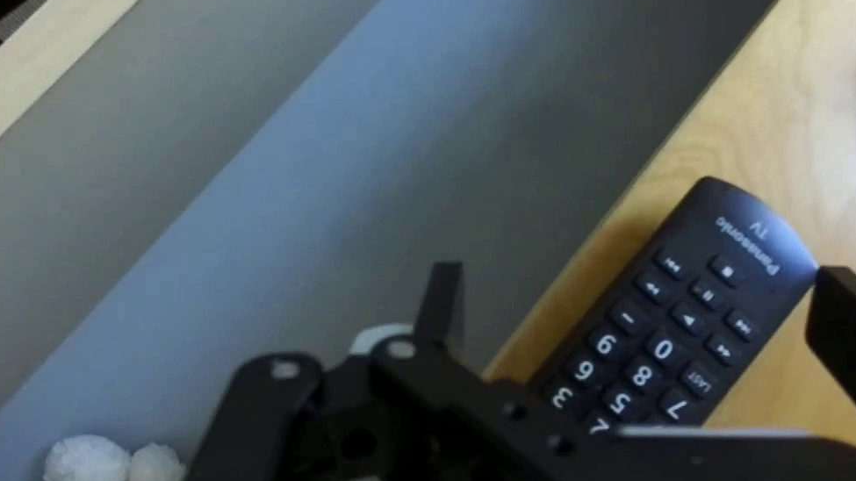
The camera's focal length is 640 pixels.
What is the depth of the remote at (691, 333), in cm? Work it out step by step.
Physical size ≈ 4.8 cm
Edges: (621, 273), (740, 374)
Size in pixels = √((740 - 621)² + (374 - 273)²) = 156 px
Distance from the camera = focal length × physical size / size in pixels = 640 × 4.8 / 156 = 19.7 cm
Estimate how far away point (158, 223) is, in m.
0.430
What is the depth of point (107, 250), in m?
0.401
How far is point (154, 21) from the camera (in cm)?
29.5
